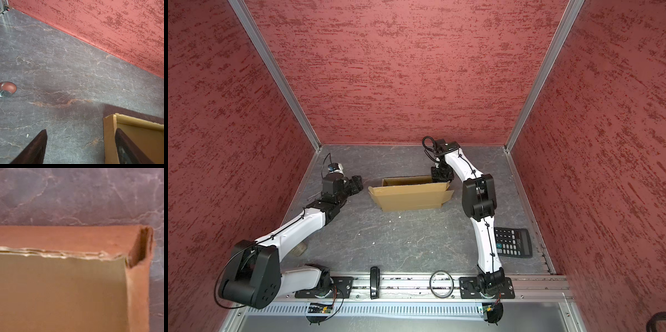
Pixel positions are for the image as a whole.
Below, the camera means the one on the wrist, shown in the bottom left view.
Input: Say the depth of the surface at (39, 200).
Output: 5.1 inches
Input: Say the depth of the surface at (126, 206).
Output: 4.5 inches
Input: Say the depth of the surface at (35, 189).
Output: 5.1 inches
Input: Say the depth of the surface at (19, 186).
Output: 5.2 inches
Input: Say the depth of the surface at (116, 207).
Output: 4.6 inches
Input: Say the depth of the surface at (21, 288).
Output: 6.1 inches
